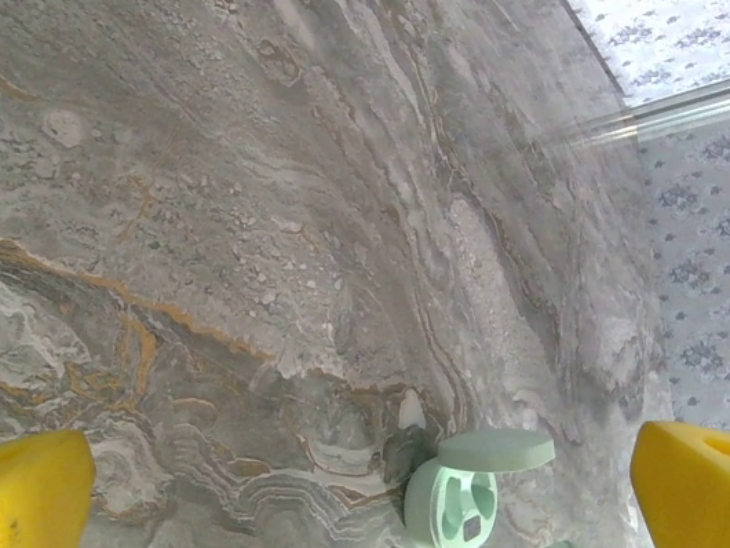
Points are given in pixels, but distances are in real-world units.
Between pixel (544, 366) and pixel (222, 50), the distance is 298 millimetres.
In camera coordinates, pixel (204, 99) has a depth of 178 millimetres.
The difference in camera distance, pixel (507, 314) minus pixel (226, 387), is 171 millimetres.
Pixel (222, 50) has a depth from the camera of 187 millimetres.
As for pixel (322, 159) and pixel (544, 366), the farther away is pixel (544, 366).
